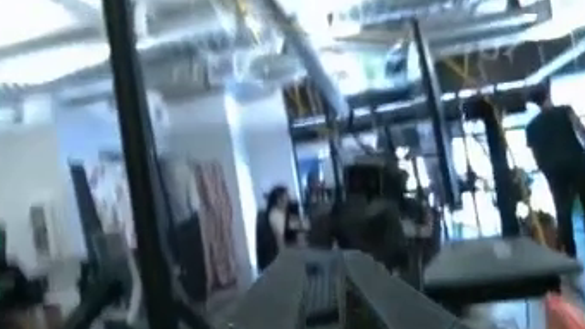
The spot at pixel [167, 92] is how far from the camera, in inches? approximately 197 in
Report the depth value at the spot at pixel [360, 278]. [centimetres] approximately 9 cm
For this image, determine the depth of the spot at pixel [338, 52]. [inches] approximately 194 in
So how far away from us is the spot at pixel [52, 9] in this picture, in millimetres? approximately 3469 mm
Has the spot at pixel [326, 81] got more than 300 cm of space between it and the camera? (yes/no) yes
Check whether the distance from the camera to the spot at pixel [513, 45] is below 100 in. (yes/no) no
